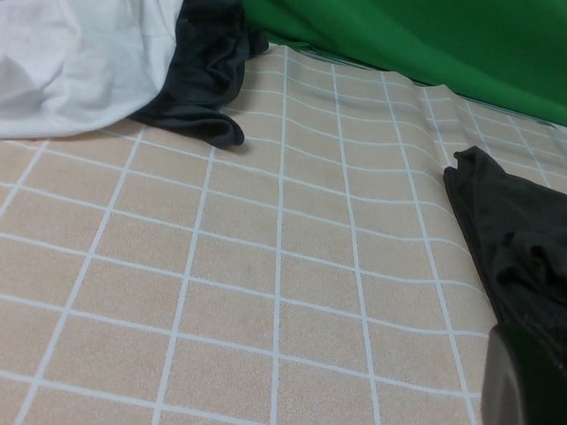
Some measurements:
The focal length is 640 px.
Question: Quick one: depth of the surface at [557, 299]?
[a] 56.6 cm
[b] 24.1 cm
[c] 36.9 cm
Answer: c

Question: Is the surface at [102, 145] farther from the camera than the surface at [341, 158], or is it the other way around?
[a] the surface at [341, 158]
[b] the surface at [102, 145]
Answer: a

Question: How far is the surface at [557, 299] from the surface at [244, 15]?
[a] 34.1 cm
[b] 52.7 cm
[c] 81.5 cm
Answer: a

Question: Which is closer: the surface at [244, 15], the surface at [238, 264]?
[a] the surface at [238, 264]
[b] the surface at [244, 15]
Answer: a

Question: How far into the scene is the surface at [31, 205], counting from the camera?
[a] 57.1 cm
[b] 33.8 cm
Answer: b

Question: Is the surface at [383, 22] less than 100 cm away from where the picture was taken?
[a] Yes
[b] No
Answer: a

